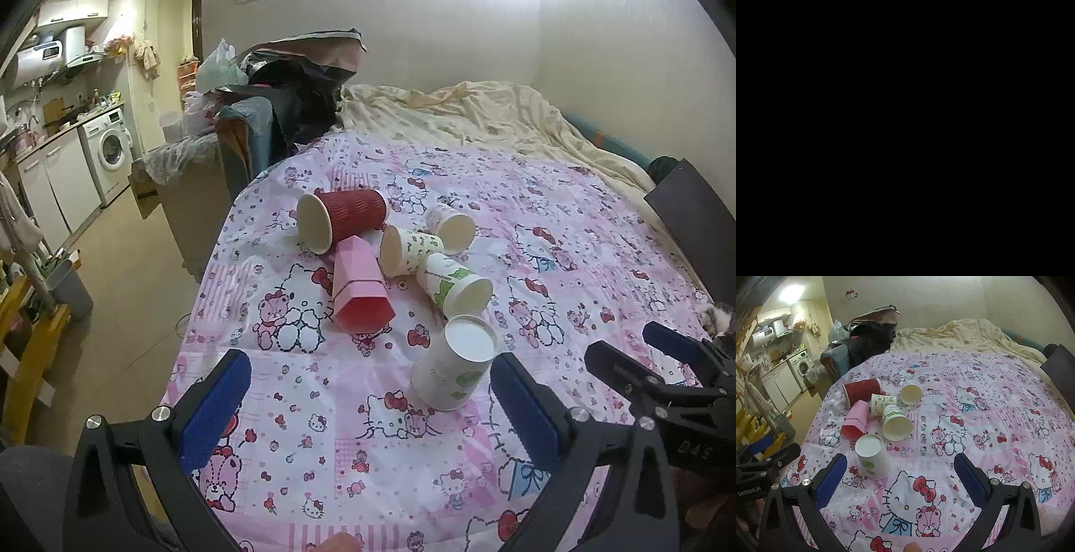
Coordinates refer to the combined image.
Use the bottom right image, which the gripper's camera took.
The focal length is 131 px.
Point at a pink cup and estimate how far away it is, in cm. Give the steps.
Pixel: (856, 420)
Edge pixels: (845, 417), (867, 424)
Size in pixels = sqrt((867 - 845)^2 + (424 - 417)^2) = 23 px
Real size ≈ 6.1 cm
Depth = focal length * real size / size in pixels = 131 * 6.1 / 23 = 34.7 cm
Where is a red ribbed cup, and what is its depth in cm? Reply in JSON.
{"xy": [862, 391], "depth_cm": 41.0}
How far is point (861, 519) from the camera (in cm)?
17.5
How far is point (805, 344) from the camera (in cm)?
204.3
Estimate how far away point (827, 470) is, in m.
0.083
